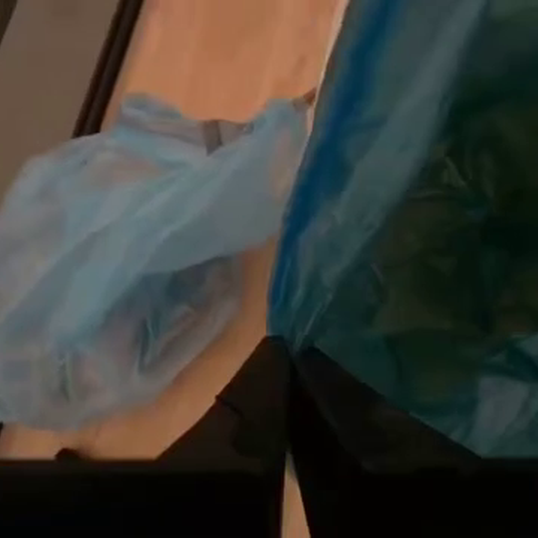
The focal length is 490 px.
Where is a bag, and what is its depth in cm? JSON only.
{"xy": [94, 301], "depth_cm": 38.0}
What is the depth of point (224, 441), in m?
0.062
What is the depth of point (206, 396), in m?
0.471
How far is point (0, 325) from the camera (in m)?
0.391
